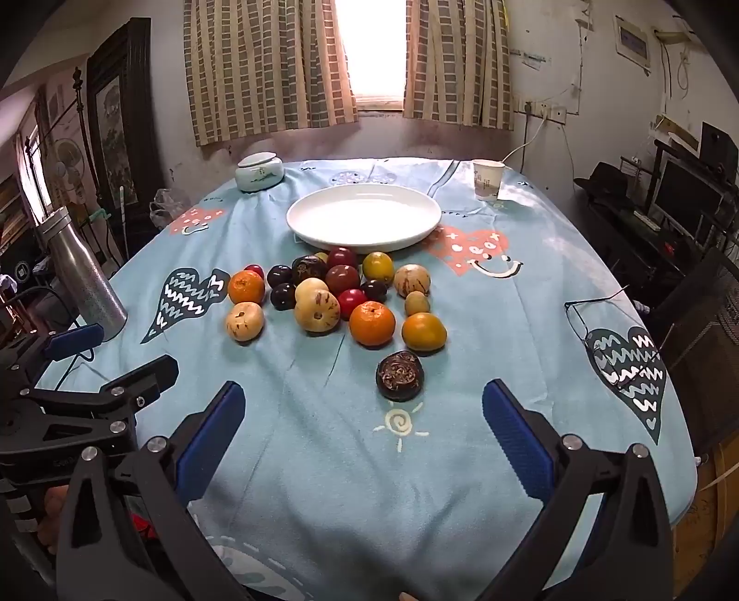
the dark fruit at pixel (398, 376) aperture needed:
0.041 m
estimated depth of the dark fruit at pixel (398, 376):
0.227 m
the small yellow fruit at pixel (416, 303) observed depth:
0.294 m
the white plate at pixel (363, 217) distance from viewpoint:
0.487 m
